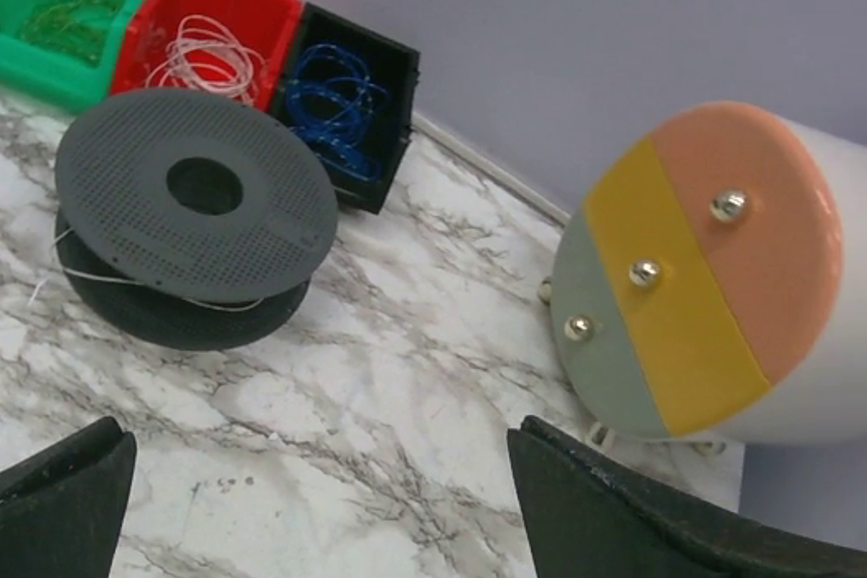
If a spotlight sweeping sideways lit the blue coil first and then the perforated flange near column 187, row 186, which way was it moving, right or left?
left

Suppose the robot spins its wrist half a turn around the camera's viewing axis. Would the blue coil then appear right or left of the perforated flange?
left

